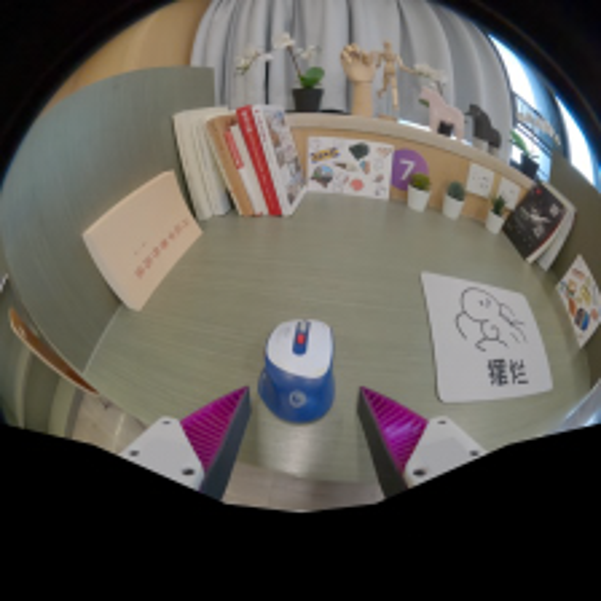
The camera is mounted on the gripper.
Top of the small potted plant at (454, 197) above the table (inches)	3.4
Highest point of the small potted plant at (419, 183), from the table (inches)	3.3
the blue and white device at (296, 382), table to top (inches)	1.6
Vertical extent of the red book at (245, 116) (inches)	8.9
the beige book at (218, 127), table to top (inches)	8.5
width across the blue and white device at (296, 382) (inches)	2.4
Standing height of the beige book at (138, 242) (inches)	5.3
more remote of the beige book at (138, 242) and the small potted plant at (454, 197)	small potted plant
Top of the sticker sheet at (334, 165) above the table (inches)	5.2
